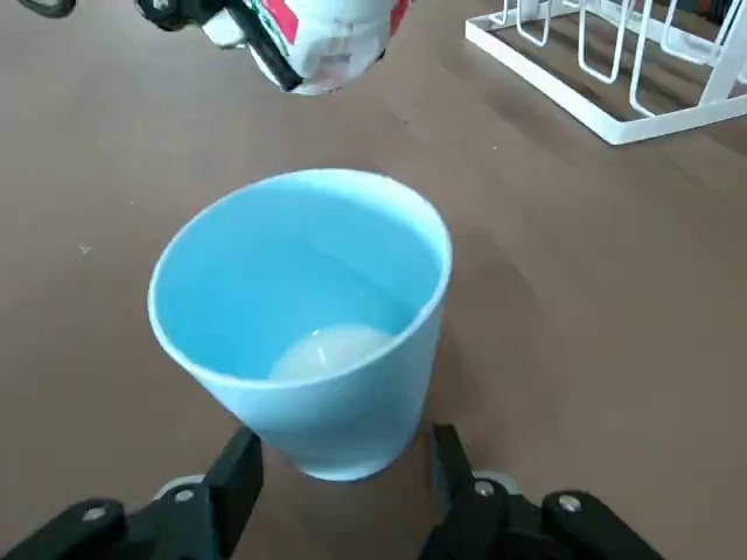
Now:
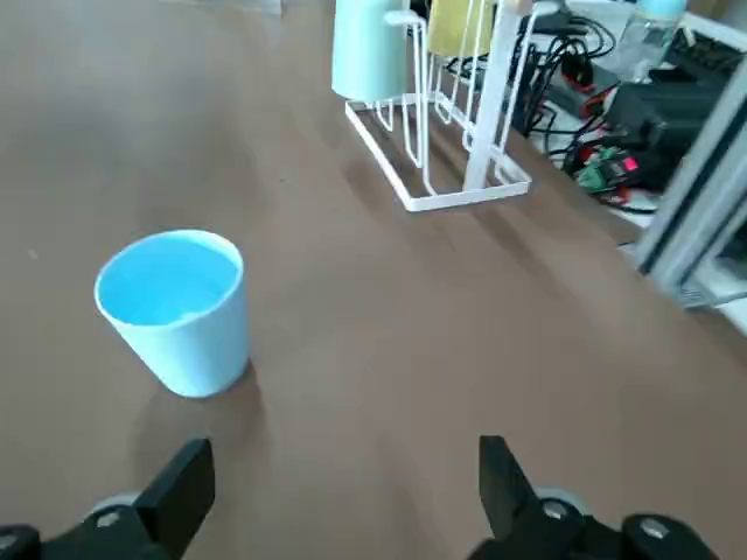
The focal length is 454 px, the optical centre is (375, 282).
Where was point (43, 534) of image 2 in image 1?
on the gripper
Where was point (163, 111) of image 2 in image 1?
[235, 63]
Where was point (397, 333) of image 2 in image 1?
[678, 341]
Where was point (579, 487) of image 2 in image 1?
out of view
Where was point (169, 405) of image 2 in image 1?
[302, 498]
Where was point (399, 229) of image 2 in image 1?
[606, 171]
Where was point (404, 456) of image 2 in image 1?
out of view
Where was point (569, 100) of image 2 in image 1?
out of view
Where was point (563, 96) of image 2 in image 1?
out of view
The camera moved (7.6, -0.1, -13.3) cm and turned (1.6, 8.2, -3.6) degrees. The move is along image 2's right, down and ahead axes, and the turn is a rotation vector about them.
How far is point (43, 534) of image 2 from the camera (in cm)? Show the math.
Same point in image 1: it moves with the camera, so can't triangulate
Estimated depth ≈ 22.6 cm
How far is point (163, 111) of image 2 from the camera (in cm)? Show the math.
Same point in image 1: (235, 63)
Lens distortion: small
Without the rotation = (235, 63) rotated by (-1.6, -8.2, 3.6) degrees = (177, 56)
Shift in y = 56 - 111 = -55 px
Pixels from centre = 56 - 282 = -226 px
Depth = (focal length × move down - pixels from centre × move ahead) / shift = (454 × (-0.1) - (-226) × (-13.3)) / (-55) = (-45.4 - 3005.8) / (-55) = -3051.2 / (-55) = 55.5 cm
